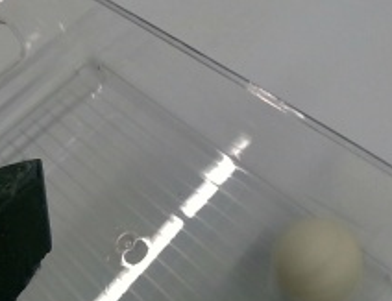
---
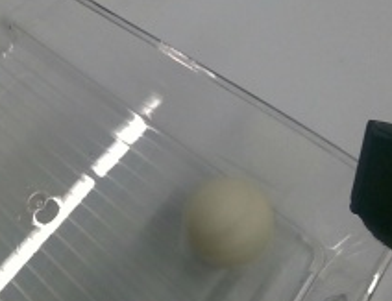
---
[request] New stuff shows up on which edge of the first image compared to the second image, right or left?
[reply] left
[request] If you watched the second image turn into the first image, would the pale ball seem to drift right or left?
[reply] right
